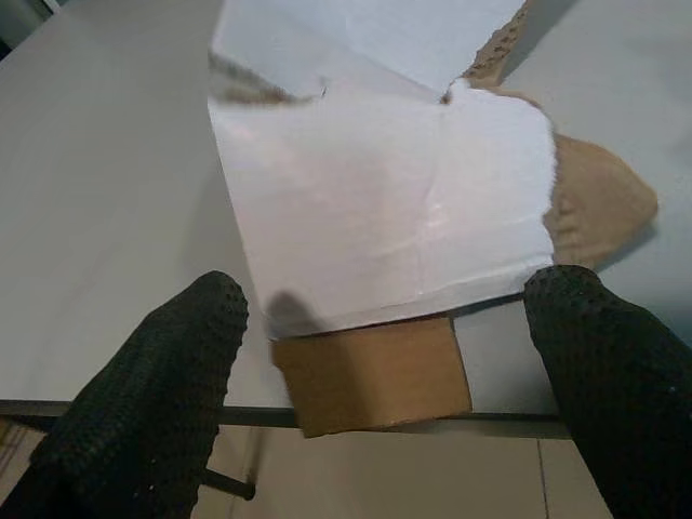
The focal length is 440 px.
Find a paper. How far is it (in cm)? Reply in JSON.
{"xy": [385, 208], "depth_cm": 11.4}
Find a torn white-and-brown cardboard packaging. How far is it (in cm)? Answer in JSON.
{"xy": [402, 191], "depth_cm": 11.5}
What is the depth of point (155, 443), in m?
0.06
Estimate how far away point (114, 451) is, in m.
0.06
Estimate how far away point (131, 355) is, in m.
0.07
